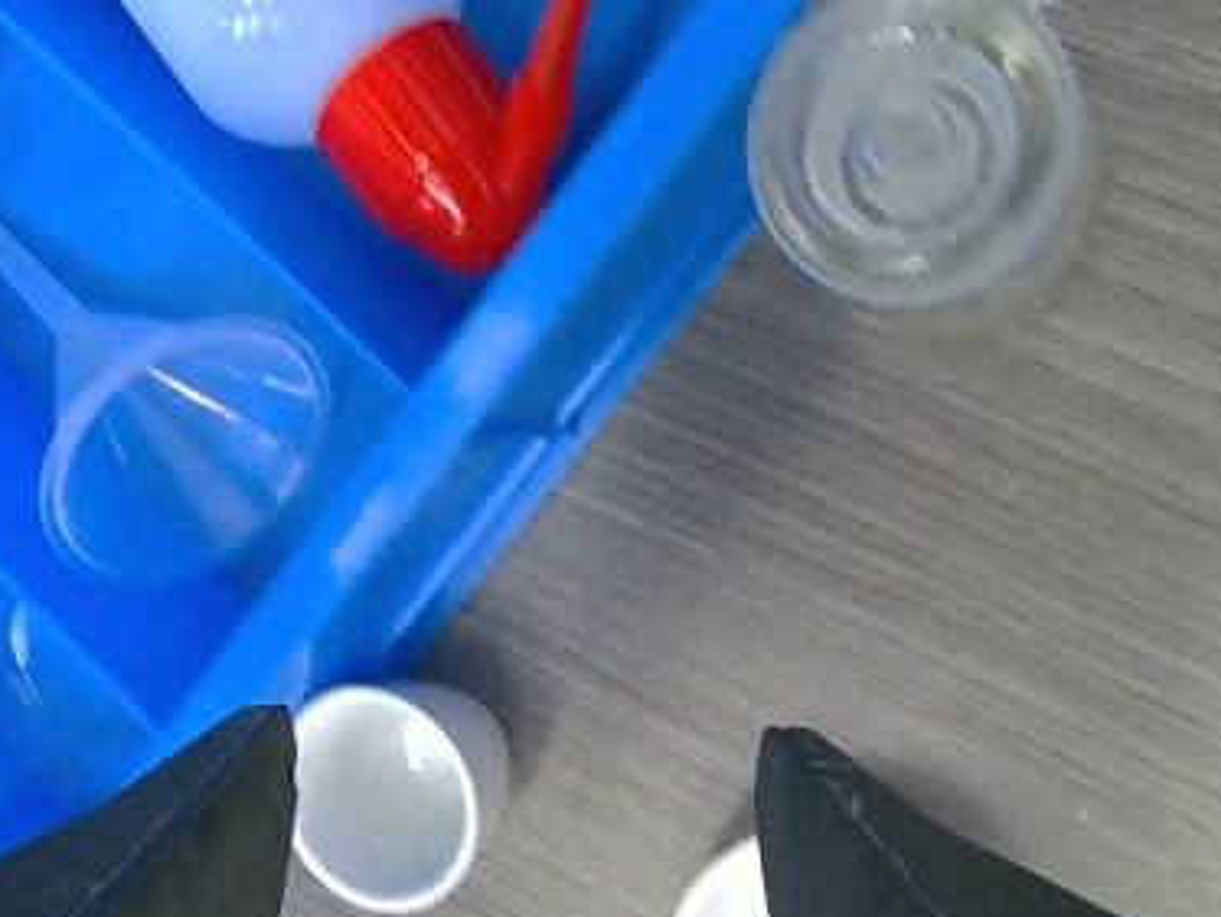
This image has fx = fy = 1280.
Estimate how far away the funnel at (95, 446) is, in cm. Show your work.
Physical span: about 5.1 cm
Endpoints: (55, 547), (147, 316)
Span in pixels = sqrt((147 - 55)^2 + (547 - 316)^2) = 249 px
Distance from the camera = focal length * physical span / span in pixels = 1280 * 5.1 / 249 = 26.2 cm
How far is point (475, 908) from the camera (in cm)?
29.2
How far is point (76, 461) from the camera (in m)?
0.26
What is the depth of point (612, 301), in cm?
20.0
